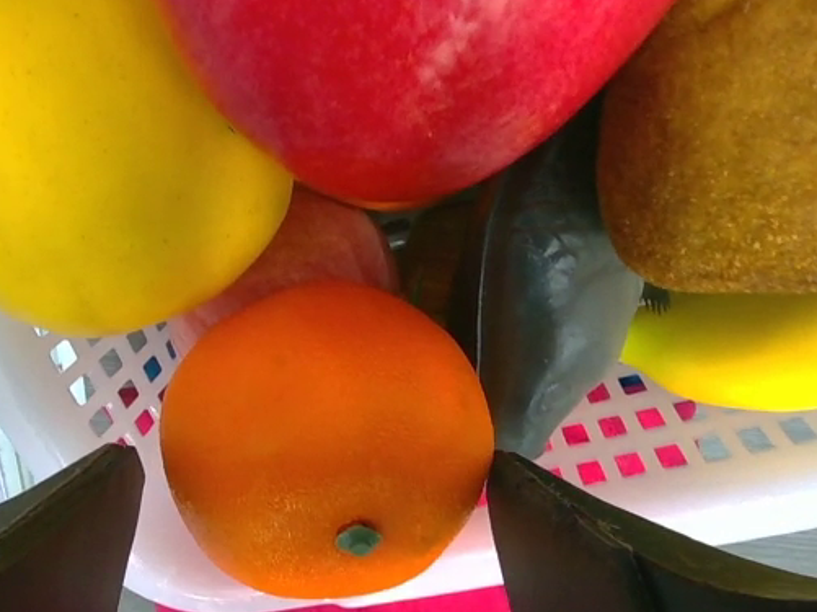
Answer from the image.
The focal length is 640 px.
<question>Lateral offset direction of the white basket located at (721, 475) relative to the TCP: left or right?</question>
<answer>The white basket located at (721, 475)? right.</answer>
